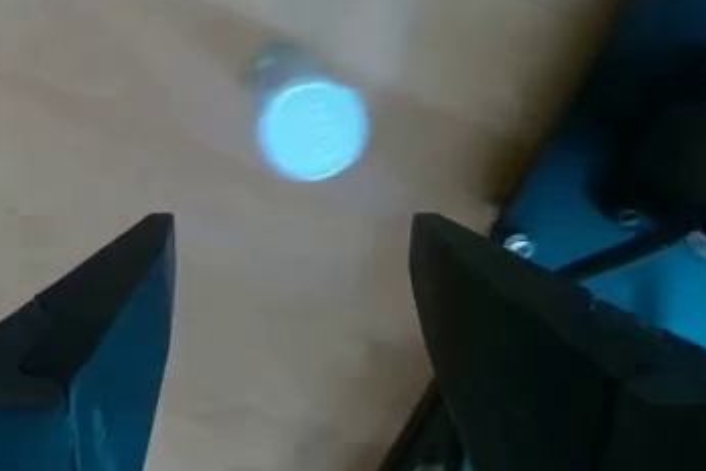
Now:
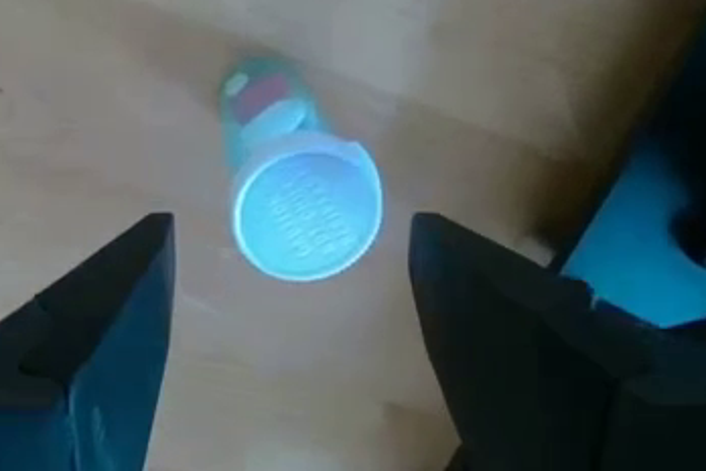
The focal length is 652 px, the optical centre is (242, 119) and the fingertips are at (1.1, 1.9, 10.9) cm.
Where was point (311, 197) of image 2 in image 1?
[321, 110]
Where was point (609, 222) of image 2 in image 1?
[540, 183]
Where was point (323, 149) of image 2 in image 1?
[330, 88]
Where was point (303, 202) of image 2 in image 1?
[315, 116]
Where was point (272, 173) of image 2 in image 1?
[294, 99]
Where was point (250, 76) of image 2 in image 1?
[275, 57]
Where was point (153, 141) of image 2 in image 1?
[197, 103]
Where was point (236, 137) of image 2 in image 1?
[263, 99]
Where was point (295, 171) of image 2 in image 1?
[311, 96]
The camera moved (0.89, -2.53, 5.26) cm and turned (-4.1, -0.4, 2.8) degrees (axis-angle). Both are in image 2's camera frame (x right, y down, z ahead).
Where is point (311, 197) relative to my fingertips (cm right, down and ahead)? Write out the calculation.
Match in image 1: (321, 110)
Lens distortion: small
Without the rotation = (321, 110) rotated by (4.1, 0.4, -2.8) degrees = (324, 59)
Parallax in y = 59 − 197 = -138 px
Pixels from centre = 59 − 119 = -60 px
Depth = (focal length × move down − pixels from centre × move ahead) ÷ parallax = (652 × (-2.53) − (-60) × 5.26) ÷ (-138) = (-1649.56 − (-315.6)) ÷ (-138) = -1333.96 ÷ (-138) = 9.7 cm
Right of the camera = (x − centre x) × depth ÷ focal length = (311 − 242) × 9.7 ÷ 652 = 1.0 cm
Down from the camera = (y − centre y) × depth ÷ focal length = (197 − 119) × 9.7 ÷ 652 = 1.2 cm
Offset = (right, down, depth) − fingertips = (1.0, 1.2, 9.7) − (1.1, 1.9, 10.9) = (-0.1, -0.7, -1.2) cm
Between the fingers? maybe
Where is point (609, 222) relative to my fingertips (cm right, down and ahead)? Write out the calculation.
Match in image 1: (540, 183)
Lens distortion: small
Without the rotation = (540, 183) rotated by (4.1, 0.4, -2.8) degrees = (546, 122)
Parallax in y = 122 − 222 = -100 px
Pixels from centre = 122 − 119 = 3 px
Depth = (focal length × move down − pixels from centre × move ahead) ÷ parallax = (652 × (-2.53) − 3 × 5.26) ÷ (-100) = (-1649.56 − 15.78) ÷ (-100) = -1665.34 ÷ (-100) = 16.7 cm
Right of the camera = (x − centre x) × depth ÷ focal length = (609 − 242) × 16.7 ÷ 652 = 9.4 cm
Down from the camera = (y − centre y) × depth ÷ focal length = (222 − 119) × 16.7 ÷ 652 = 2.6 cm
Offset = (right, down, depth) − fingertips = (9.4, 2.6, 16.7) − (1.1, 1.9, 10.9) = (8.3, 0.7, 5.8) cm
Between the fingers? no
